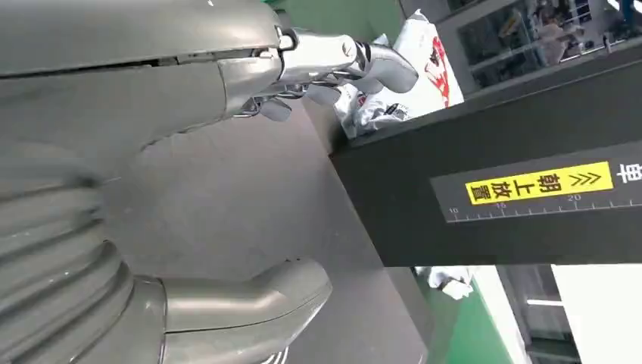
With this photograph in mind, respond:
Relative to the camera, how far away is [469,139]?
0.24 m

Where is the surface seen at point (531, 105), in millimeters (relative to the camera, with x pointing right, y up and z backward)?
(135, 49, -207)

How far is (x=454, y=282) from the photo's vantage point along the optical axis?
42.9 centimetres

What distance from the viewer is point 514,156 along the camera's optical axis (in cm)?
22.7

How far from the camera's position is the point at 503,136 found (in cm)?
22.4

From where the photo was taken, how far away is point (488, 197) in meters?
0.25

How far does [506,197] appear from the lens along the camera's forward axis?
0.801 feet

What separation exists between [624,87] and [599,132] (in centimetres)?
2.7

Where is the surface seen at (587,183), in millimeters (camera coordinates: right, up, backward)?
(174, 0, -211)

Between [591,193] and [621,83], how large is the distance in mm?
71

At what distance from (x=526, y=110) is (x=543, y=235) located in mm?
98

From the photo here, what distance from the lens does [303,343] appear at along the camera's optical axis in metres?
0.25

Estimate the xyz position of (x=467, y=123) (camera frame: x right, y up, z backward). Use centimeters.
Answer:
(10.5, 4.2, -23.3)

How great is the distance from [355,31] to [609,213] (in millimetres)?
344

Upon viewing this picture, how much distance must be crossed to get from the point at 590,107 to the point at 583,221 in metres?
0.08

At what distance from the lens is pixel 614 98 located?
0.18 metres

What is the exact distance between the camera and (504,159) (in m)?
0.23
